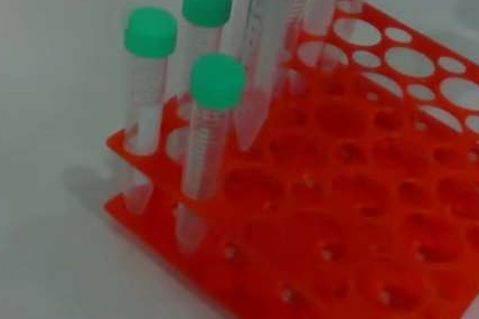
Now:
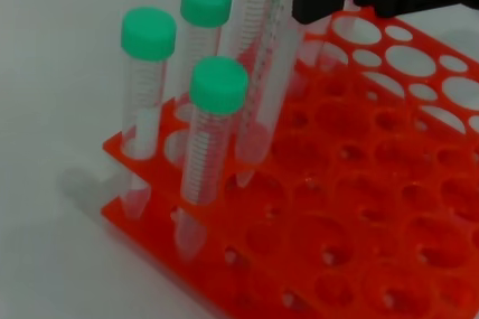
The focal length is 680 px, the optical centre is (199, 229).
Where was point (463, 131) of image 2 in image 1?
[460, 130]
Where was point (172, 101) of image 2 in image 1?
[174, 99]
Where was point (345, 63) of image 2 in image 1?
[345, 63]
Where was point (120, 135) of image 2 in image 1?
[123, 132]
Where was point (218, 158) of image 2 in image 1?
[217, 154]
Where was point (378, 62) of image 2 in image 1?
[378, 63]
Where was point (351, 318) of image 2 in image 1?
[346, 311]
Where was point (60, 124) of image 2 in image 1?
[65, 122]
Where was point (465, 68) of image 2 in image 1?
[462, 69]
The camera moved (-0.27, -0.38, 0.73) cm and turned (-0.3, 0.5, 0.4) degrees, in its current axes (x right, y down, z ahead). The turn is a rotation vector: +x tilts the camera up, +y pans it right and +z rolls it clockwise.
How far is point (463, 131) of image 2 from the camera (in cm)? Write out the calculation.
In image 1: (460, 130)
Lens distortion: small
Corrected for the turn = (460, 130) rotated by (0.3, -0.5, -0.4) degrees = (453, 125)
Shift in x = 453 - 463 = -10 px
Pixels from centre = 453 - 199 = 254 px
Depth = (focal length × move right - pixels from centre × move ahead) / shift = (680 × (-0.27) - 254 × 0.73) / (-10) = (-183.6 - 185.42) / (-10) = -369.02 / (-10) = 36.9 cm
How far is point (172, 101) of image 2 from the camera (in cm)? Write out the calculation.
In image 1: (174, 99)
Lens distortion: small
Corrected for the turn = (174, 99) rotated by (0.3, -0.5, -0.4) degrees = (167, 95)
Shift in y = 95 - 101 = -6 px, too small to triangulate
Estimated depth ≈ 32.4 cm
